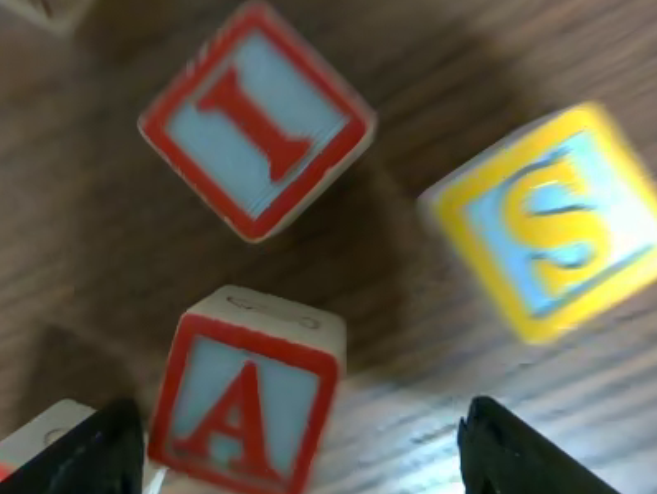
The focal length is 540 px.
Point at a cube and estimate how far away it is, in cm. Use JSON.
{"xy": [255, 364], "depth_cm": 9.3}
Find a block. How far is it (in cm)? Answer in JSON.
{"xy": [258, 123], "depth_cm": 9.0}
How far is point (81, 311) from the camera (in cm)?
12.8
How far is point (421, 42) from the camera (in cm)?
11.6
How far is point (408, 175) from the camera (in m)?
0.118
